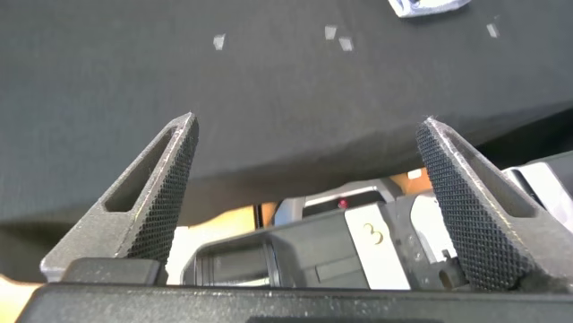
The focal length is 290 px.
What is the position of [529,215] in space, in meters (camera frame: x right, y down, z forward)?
(0.071, 0.016, 0.082)

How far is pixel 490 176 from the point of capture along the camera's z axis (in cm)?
9.4

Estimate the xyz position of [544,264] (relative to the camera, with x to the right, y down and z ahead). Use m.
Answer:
(0.063, 0.025, 0.069)

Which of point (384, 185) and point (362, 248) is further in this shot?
point (384, 185)

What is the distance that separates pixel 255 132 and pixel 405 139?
0.255 metres

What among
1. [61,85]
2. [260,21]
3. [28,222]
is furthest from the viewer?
[260,21]

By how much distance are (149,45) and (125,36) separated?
0.043m

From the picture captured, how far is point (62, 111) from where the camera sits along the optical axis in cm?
43.2

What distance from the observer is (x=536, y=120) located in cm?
54.4

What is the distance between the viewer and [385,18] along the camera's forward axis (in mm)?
592

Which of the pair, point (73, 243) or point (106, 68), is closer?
point (73, 243)

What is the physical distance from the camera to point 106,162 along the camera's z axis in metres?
0.410

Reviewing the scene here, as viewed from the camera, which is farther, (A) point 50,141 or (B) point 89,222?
(A) point 50,141

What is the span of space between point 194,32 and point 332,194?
0.378 metres

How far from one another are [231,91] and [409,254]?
1.213 feet

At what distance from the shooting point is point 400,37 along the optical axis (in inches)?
22.72

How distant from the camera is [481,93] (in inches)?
21.58

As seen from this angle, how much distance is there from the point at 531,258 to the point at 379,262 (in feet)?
1.134

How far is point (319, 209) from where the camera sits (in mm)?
484

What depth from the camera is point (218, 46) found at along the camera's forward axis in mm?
512

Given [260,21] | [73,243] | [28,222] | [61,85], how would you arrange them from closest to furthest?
[73,243], [28,222], [61,85], [260,21]

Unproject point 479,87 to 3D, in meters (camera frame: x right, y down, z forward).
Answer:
(0.383, -0.140, 0.553)

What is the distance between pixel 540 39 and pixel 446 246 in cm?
55.3
